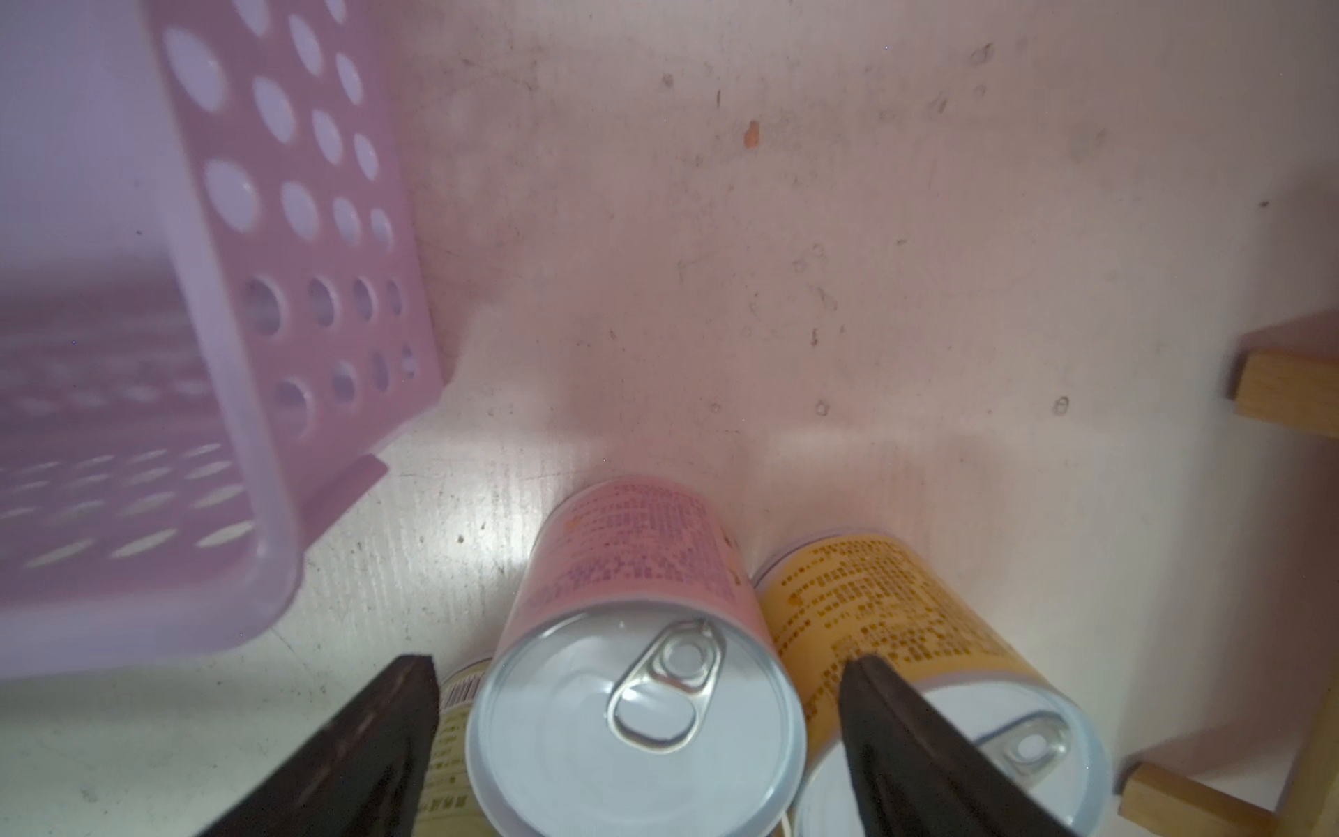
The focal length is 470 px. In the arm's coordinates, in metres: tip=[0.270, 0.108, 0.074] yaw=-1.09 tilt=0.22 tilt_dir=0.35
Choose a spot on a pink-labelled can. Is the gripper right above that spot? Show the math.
Pink-labelled can: pixel (636, 573)
Spot straight below the gripper: (651, 659)
Gap right in the image: about -0.003 m
Gap up in the image: about 0.015 m
Image right, in the arm's axes = (cos(yaw), sin(yaw)) = (cos(-1.09), sin(-1.09)) = (0.462, -0.887)
Image up, in the arm's axes = (-sin(yaw), cos(yaw)) = (0.887, 0.462)
Move = gap right * image right + gap up * image up = -0.003 * (0.462, -0.887) + 0.015 * (0.887, 0.462) = (0.012, 0.010) m
New position = tip + move = (0.270, 0.108) + (0.012, 0.010) = (0.282, 0.118) m
Distance to move = sqrt(0.012^2 + 0.010^2) = 0.016 m
Lined up (within 0.02 m)? 0.016 < 0.02, so yes
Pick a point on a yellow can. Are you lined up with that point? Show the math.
Yellow can: pixel (883, 601)
Spot straight below the gripper: (651, 659)
Gap right in the image: about 0.066 m
Gap up in the image: about -0.005 m, after correcting for the viewing angle (in raw pixels, the point is above the landing spot)
Image right, in the arm's axes = (cos(yaw), sin(yaw)) = (cos(-1.09), sin(-1.09)) = (0.462, -0.887)
Image up, in the arm's axes = (-sin(yaw), cos(yaw)) = (0.887, 0.462)
Move = gap right * image right + gap up * image up = 0.066 * (0.462, -0.887) + (-0.005) * (0.887, 0.462) = (0.026, -0.061) m
New position = tip + move = (0.270, 0.108) + (0.026, -0.061) = (0.296, 0.047) m
Distance to move = sqrt(0.026^2 + (-0.061)^2) = 0.066 m
Lined up (within 0.02 m)? 0.066 >= 0.02, so no
